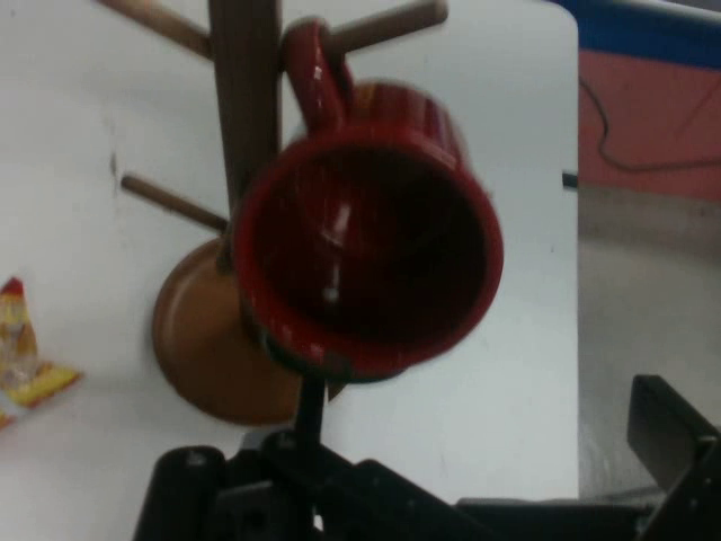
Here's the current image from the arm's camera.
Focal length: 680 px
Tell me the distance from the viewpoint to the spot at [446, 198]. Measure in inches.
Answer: 12.0 inches
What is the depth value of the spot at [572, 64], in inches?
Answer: 25.4 inches
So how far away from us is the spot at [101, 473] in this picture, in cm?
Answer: 44.2 centimetres
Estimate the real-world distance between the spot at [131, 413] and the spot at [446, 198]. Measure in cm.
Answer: 27.9 centimetres
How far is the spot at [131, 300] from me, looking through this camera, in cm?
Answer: 49.5 centimetres
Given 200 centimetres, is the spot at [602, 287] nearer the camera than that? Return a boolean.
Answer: true
